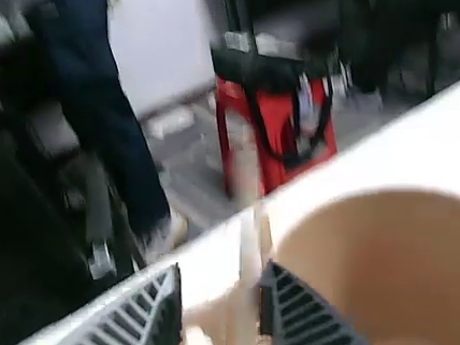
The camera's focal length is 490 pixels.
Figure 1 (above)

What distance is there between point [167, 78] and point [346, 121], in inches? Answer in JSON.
{"estimate_in": 32.0}
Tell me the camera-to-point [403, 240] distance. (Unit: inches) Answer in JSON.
{"estimate_in": 6.9}
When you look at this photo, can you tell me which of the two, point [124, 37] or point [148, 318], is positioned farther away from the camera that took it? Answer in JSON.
{"estimate": "point [124, 37]"}
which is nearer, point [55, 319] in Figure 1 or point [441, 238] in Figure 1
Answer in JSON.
{"estimate": "point [441, 238] in Figure 1"}
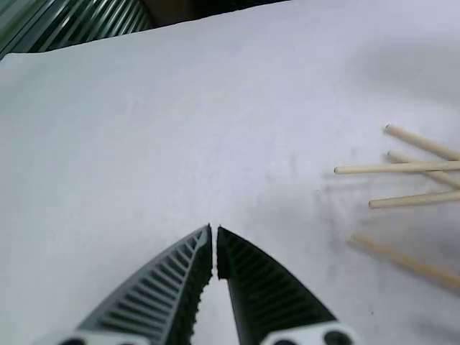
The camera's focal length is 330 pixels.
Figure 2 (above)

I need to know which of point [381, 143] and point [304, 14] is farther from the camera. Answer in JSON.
{"estimate": "point [304, 14]"}
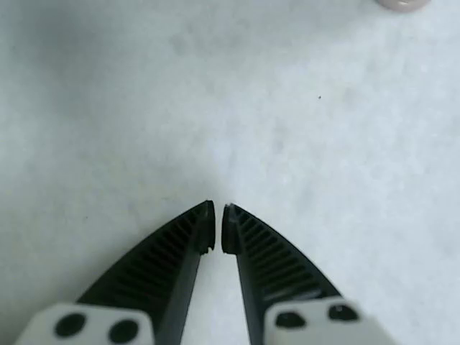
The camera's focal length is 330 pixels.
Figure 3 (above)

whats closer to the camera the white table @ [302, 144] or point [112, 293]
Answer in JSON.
{"estimate": "point [112, 293]"}
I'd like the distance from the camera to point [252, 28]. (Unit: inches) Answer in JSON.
{"estimate_in": 6.0}
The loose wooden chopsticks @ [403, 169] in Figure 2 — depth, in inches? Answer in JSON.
{"estimate_in": 8.4}
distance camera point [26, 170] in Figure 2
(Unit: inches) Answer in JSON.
{"estimate_in": 12.6}
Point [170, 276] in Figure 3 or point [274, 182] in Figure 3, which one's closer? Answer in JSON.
{"estimate": "point [170, 276] in Figure 3"}
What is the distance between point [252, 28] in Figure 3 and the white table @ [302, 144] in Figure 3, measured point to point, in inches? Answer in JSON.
{"estimate_in": 2.3}
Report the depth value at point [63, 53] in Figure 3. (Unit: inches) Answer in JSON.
{"estimate_in": 5.8}
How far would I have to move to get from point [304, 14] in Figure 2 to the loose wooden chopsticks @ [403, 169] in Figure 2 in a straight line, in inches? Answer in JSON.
{"estimate_in": 8.5}
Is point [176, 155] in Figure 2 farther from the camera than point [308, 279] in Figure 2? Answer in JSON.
{"estimate": true}
